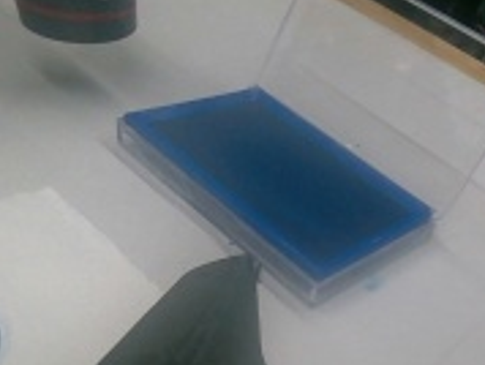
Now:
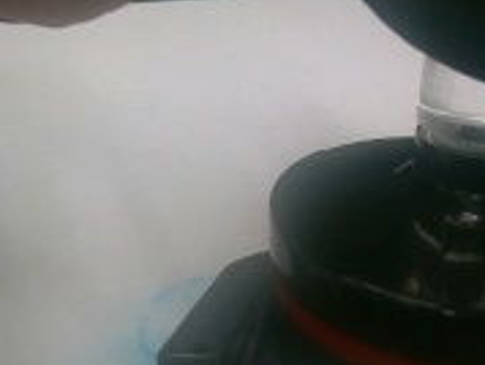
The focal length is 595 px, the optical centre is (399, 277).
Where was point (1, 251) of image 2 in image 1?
out of view
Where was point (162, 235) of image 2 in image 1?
out of view
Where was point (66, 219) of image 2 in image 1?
out of view
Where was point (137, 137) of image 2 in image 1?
out of view
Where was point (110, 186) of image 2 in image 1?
out of view
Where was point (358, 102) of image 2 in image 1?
out of view
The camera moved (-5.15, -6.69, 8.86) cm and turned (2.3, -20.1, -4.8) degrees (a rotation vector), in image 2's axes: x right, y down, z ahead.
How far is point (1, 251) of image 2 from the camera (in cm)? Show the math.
Match in image 1: out of view, so can't triangulate
Depth ≈ 21.7 cm
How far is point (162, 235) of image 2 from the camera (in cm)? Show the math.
Match in image 1: out of view, so can't triangulate
Depth ≈ 23.5 cm
